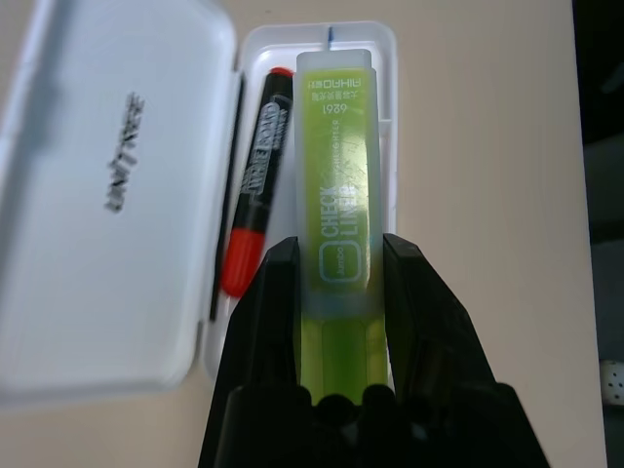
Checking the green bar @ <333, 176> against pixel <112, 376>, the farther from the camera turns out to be pixel <112, 376>.
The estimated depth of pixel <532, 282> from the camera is eighteen centimetres.
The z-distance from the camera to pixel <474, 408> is six centimetres.
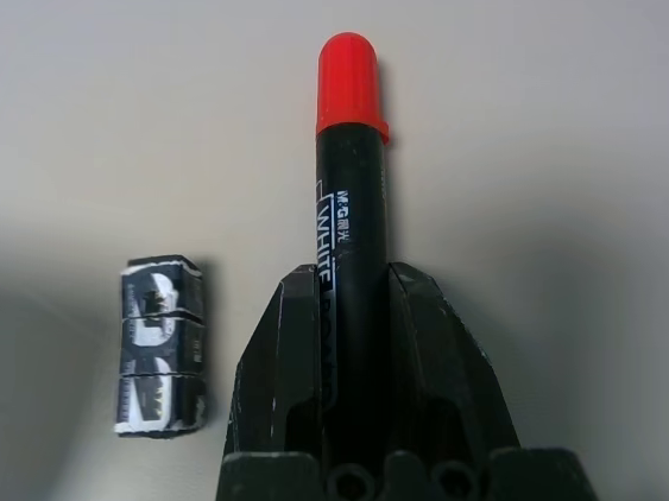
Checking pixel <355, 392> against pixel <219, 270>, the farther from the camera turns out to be pixel <219, 270>.
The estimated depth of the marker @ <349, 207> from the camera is eleven centimetres.
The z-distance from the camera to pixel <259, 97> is fourteen centimetres.
